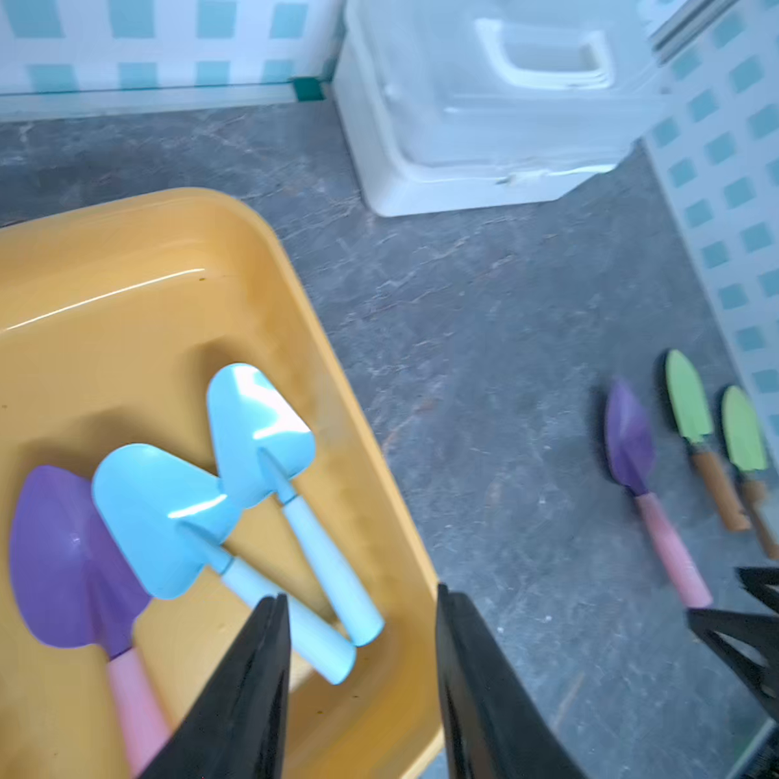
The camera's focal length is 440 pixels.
- Measuring distance in pixels from the image's bottom edge, which of the purple shovel at (x=79, y=593) or the pale-blue plastic shovel at (x=261, y=436) is closer?
1: the pale-blue plastic shovel 2: the purple shovel
- 2
- In photo terms, if a rope tied to the pale-blue plastic shovel at (x=261, y=436) is pulled leftwards, does the pale-blue plastic shovel at (x=261, y=436) move away from the centre or toward the centre?
1: away from the centre 2: toward the centre
- 1
- If this photo were printed on thin paper and viewed from the back against a light, which side would the pale-blue plastic shovel at (x=261, y=436) be on, right or left?
1: left 2: right
- 2
- Sharing only one half of the picture, right or left, which half would mostly show the purple shovel at (x=79, y=593)?
1: right 2: left
- 2
